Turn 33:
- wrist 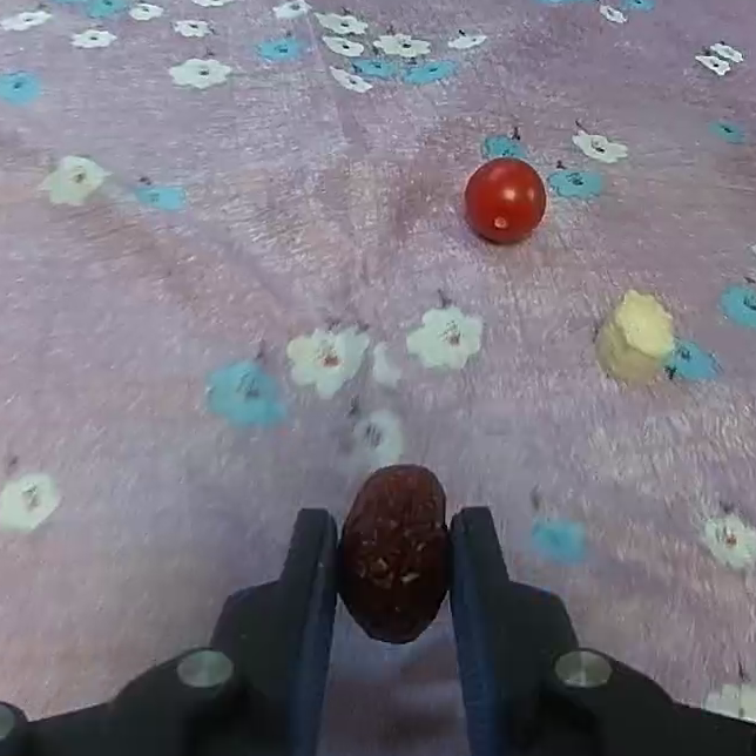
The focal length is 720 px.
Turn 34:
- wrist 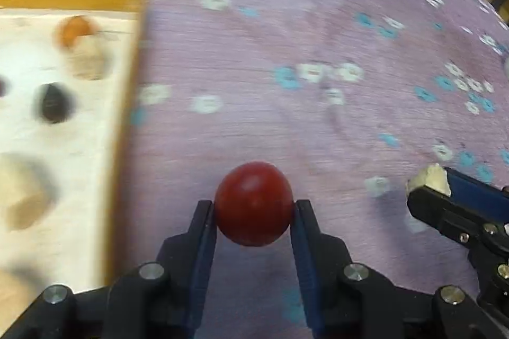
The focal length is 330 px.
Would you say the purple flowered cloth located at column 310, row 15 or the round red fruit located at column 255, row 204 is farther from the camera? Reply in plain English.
Of the purple flowered cloth located at column 310, row 15 and the round red fruit located at column 255, row 204, the camera is farther from the purple flowered cloth.

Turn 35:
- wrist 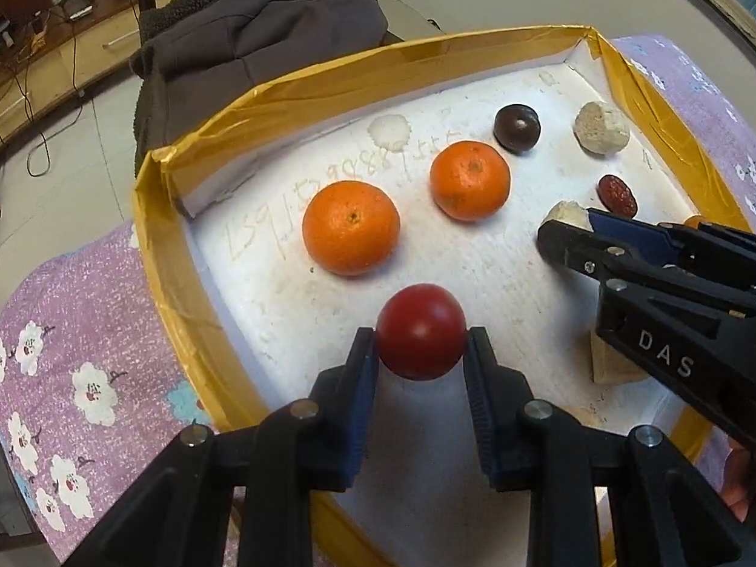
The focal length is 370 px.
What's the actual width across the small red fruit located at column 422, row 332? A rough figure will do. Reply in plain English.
For the small red fruit located at column 422, row 332, the width is 27 millimetres.

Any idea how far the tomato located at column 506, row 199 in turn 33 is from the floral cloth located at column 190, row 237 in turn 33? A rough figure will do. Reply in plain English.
Going straight from the tomato located at column 506, row 199 in turn 33 to the floral cloth located at column 190, row 237 in turn 33 covers 108 millimetres.

